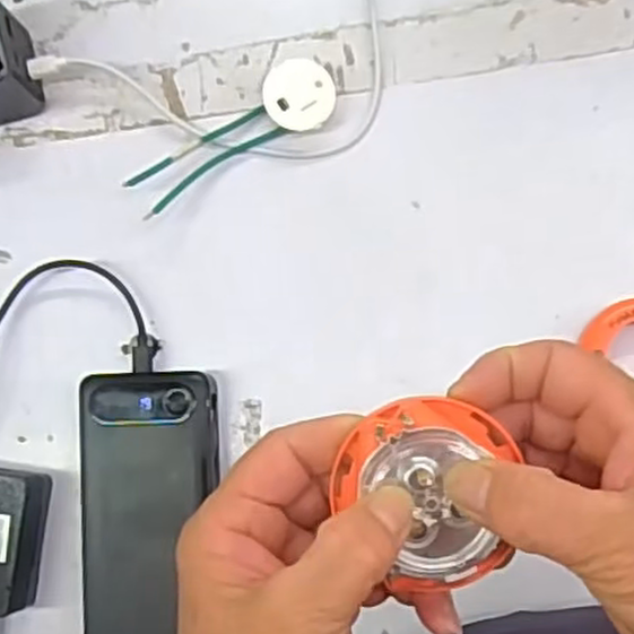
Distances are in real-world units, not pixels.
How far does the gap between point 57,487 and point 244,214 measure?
0.19 m

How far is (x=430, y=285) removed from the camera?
1.568ft

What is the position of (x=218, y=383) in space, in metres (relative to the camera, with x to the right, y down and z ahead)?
(-0.055, 0.041, 0.480)

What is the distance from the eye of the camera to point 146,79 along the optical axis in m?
0.51

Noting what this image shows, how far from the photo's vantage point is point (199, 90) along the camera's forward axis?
1.671ft

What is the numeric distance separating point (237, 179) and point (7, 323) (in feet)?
0.51

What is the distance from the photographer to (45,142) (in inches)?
20.31

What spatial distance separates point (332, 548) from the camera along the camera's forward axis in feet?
0.77

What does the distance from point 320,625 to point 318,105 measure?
1.064 ft

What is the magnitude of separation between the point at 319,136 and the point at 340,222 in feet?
0.17

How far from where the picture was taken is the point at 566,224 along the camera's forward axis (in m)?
0.47

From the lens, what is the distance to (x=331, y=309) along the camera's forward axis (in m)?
0.48

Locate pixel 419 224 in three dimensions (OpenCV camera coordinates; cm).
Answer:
(6.0, -5.0, 47.9)

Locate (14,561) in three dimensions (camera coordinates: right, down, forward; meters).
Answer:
(-0.163, 0.134, 0.447)

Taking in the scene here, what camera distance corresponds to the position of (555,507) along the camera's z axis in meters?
0.23

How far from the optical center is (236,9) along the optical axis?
1.681 ft
